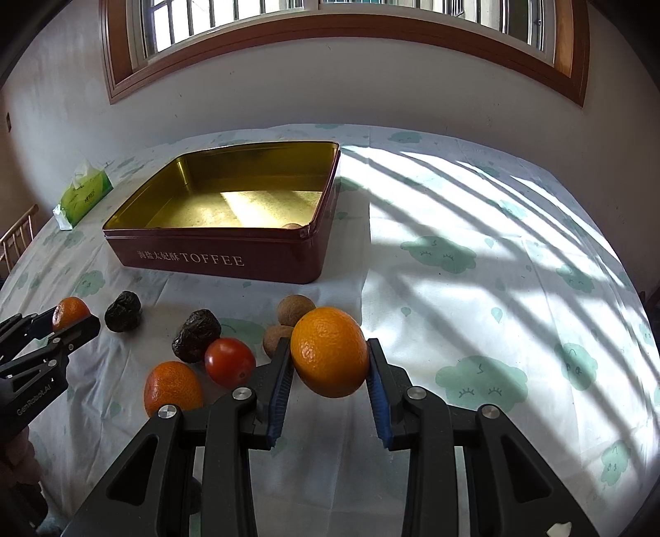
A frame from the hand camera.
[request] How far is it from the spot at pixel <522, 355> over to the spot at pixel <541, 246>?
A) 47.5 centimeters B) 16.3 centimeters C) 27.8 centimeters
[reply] B
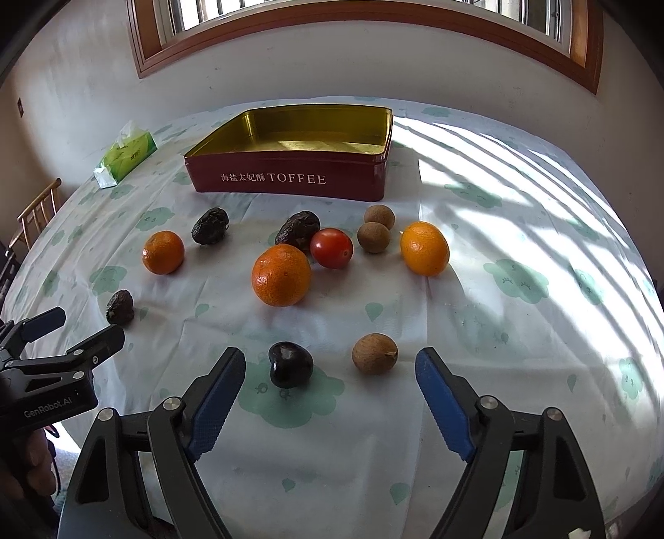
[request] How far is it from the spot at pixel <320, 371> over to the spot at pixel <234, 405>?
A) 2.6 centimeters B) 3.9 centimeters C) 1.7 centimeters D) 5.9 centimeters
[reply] D
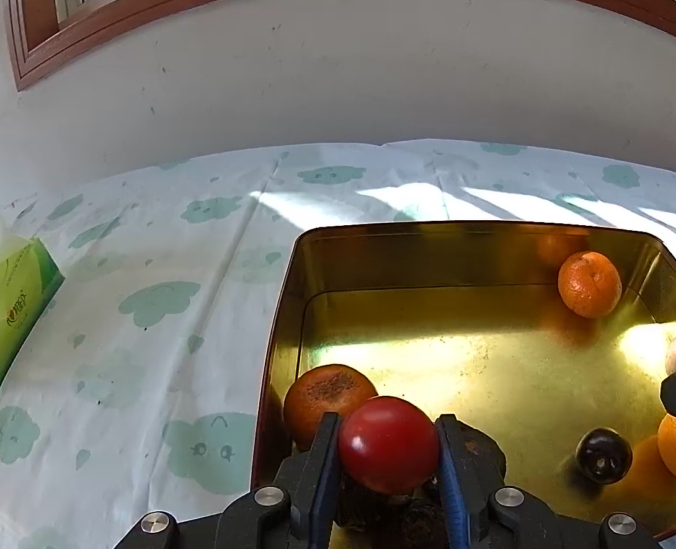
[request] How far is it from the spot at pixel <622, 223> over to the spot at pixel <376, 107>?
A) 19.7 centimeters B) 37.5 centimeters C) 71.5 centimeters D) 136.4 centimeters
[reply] B
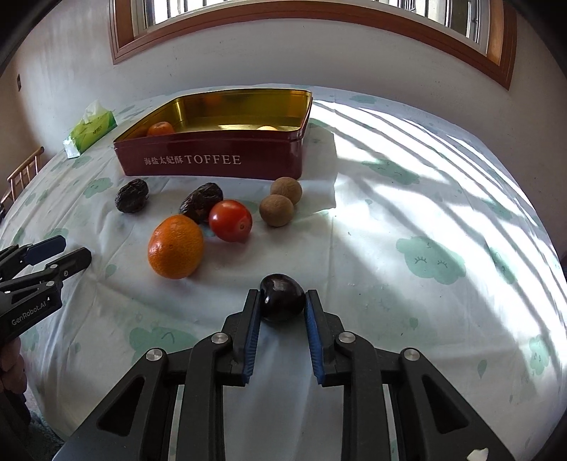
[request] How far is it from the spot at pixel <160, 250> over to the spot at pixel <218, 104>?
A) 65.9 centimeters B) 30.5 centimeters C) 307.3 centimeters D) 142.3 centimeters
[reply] B
